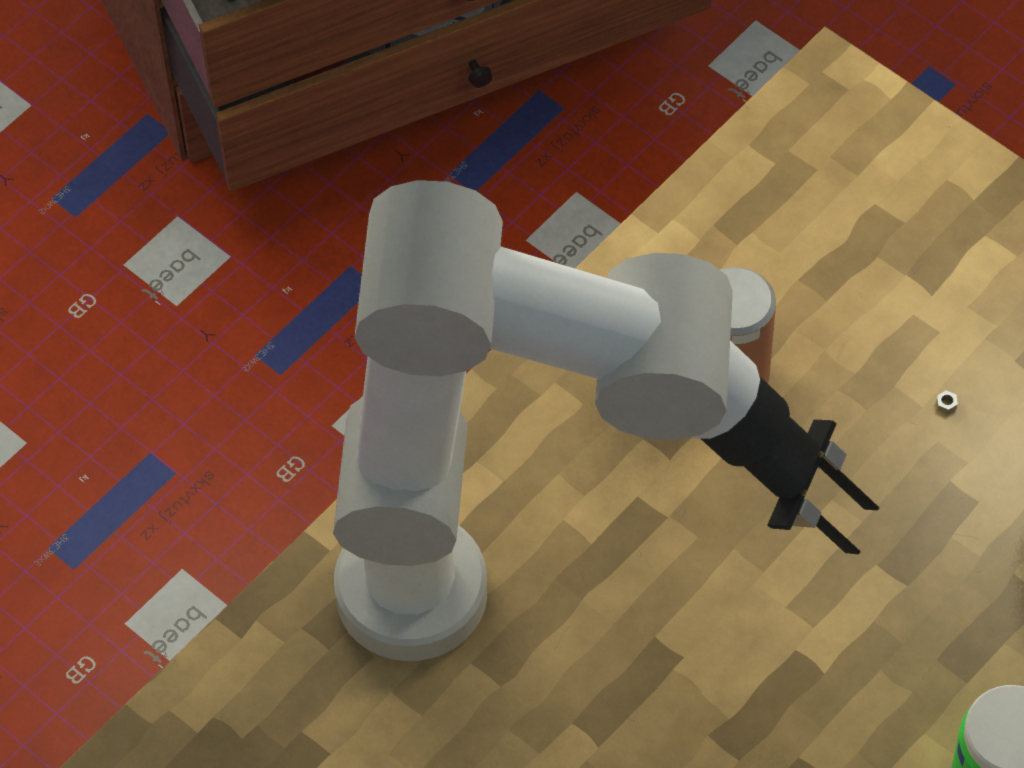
the nut @ (949, 397) z distance from camera	2.89m
depth reading for the spot at pixel (163, 369)	3.95m
the spot at pixel (854, 55) camera range	3.09m
the spot at pixel (974, 749) depth from viewpoint	2.63m
the spot at pixel (1023, 138) camera distance	4.10m
farther target (the spot at pixel (694, 36), the spot at pixel (375, 578))	the spot at pixel (694, 36)
distance camera to the spot at pixel (927, 503)	2.85m
